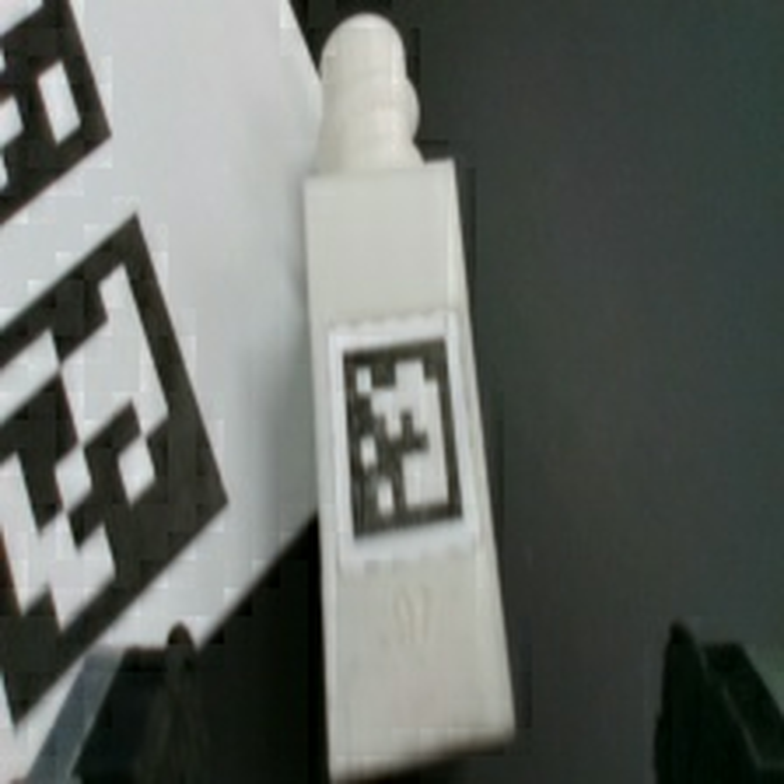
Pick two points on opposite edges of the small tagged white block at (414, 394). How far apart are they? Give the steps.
Physical span ≈ 2.9 cm
Opposite edges: (317, 399), (474, 391)
Apparent span = √((474 - 317)² + (399 - 391)²) = 157 px
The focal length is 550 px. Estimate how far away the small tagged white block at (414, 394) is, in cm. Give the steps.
Distance = focal length · physical span / apparent span = 550 · 2.9 / 157 = 10.2 cm
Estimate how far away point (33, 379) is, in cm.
12.7
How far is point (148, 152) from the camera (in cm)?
14.1
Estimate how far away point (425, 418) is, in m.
0.102
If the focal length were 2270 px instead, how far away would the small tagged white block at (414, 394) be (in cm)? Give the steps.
Distance = focal length · physical span / apparent span = 2270 · 2.9 / 157 = 41.9 cm
